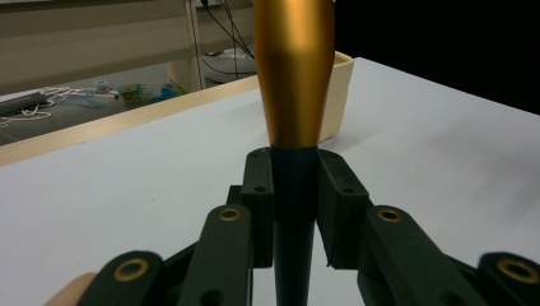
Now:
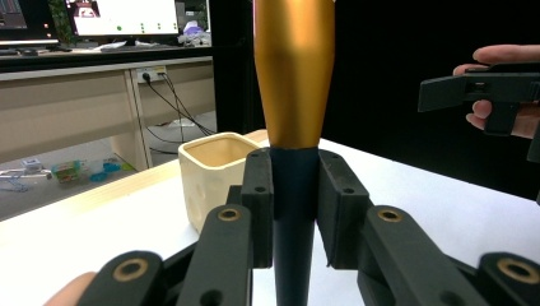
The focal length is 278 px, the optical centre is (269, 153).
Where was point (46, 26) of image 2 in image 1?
out of view
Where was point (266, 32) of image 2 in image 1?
moved
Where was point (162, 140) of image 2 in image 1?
[214, 70]
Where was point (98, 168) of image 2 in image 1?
[157, 93]
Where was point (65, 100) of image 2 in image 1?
[131, 21]
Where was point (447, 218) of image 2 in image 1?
[522, 150]
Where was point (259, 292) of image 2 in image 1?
hidden
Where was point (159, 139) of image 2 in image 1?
[212, 69]
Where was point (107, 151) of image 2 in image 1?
[164, 77]
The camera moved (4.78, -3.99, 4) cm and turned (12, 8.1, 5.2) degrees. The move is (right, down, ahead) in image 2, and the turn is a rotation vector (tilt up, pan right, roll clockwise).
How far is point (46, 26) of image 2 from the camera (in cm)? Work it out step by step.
Same point in image 1: out of view, so can't triangulate
Estimated depth ≈ 143.0 cm
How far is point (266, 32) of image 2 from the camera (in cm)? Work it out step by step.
Same point in image 1: it moved, so can't triangulate
Estimated depth ≈ 7.6 cm
